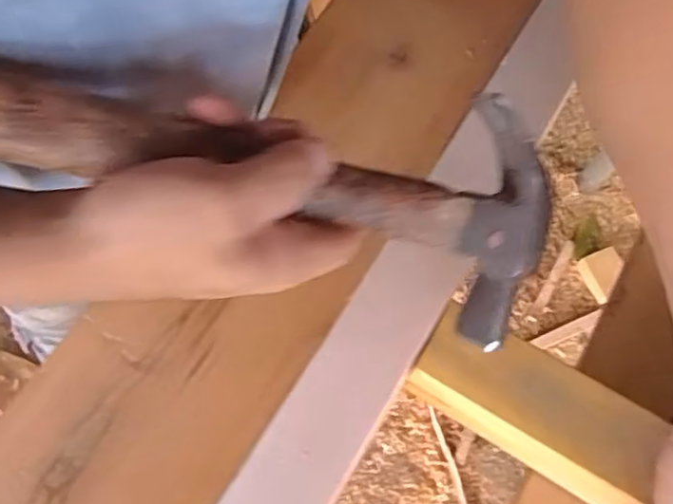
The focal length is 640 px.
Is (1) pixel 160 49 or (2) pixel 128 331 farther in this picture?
(2) pixel 128 331

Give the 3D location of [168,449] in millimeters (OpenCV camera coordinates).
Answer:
(-104, 122, 405)

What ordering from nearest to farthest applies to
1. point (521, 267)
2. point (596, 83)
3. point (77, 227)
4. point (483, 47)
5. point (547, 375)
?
1. point (77, 227)
2. point (596, 83)
3. point (521, 267)
4. point (547, 375)
5. point (483, 47)

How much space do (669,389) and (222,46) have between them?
1.214ft

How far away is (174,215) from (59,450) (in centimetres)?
22.9

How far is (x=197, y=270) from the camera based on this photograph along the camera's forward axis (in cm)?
25.8

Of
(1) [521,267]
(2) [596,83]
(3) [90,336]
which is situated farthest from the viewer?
(3) [90,336]

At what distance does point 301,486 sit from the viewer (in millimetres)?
356

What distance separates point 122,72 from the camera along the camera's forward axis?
306 mm

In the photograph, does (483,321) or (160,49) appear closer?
(160,49)

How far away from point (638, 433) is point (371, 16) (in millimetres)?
365

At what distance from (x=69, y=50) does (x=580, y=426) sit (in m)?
0.33

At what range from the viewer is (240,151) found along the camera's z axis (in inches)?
11.25

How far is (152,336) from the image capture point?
42.3cm

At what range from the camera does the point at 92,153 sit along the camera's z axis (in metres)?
0.27

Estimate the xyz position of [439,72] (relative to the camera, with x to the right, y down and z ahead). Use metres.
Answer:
(0.080, -0.140, 0.487)

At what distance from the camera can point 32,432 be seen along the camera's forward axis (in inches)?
15.78

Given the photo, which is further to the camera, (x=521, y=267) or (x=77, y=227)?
(x=521, y=267)

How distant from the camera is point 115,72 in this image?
0.30 metres

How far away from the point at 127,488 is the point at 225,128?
0.24 metres

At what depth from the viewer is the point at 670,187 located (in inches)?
11.16

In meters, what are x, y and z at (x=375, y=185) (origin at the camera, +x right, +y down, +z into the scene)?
(0.019, -0.033, 0.306)

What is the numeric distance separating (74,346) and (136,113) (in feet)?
0.69
